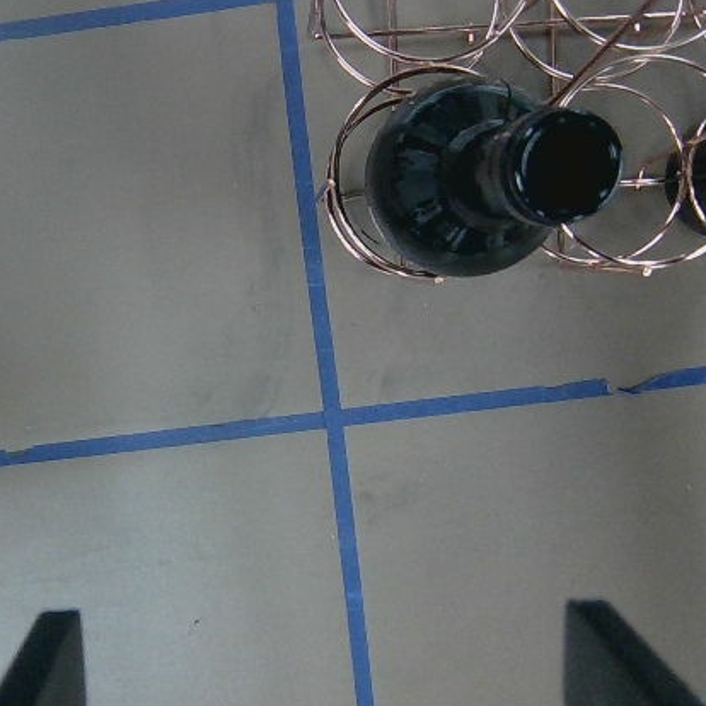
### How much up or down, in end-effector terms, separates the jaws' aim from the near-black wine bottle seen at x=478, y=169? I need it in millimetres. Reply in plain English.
Shift 98 millimetres up to line up.

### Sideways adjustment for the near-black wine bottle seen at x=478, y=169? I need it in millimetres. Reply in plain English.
Approximately 48 millimetres to the right.

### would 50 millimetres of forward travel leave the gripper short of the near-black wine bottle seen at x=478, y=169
Yes

